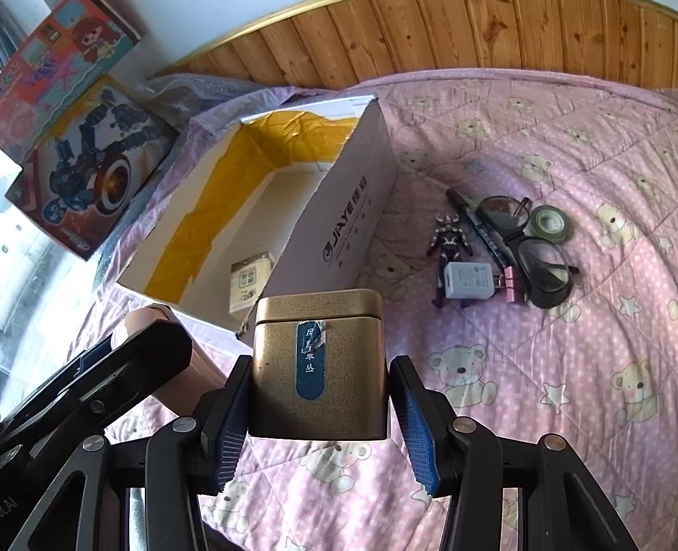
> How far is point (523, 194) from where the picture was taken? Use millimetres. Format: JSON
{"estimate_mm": 327}
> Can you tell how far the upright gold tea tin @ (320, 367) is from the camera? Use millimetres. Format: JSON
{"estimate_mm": 100}
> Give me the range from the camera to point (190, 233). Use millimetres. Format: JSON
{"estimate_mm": 397}
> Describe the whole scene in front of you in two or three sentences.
My gripper is holding a gold container with a blue label above a bed covered in a pink quilt with teddy bears and stars. An open cardboard box lined with yellow tape sits on the bed with a small box inside, and to its right are a toy figure, black-framed glasses, a roll of green tape and a few other small items. Two colourful illustrated boxes are at the left, and a wooden headboard runs along the back.
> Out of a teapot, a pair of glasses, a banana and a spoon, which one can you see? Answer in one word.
Glasses
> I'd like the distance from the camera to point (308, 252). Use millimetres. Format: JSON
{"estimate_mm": 254}
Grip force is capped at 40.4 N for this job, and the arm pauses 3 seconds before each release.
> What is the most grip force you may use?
40.4 N
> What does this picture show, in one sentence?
A black two-fingered gripper holds a gold container over a pink teddy bear quilt, with an open cardboard box and a cluster of small items nearby.
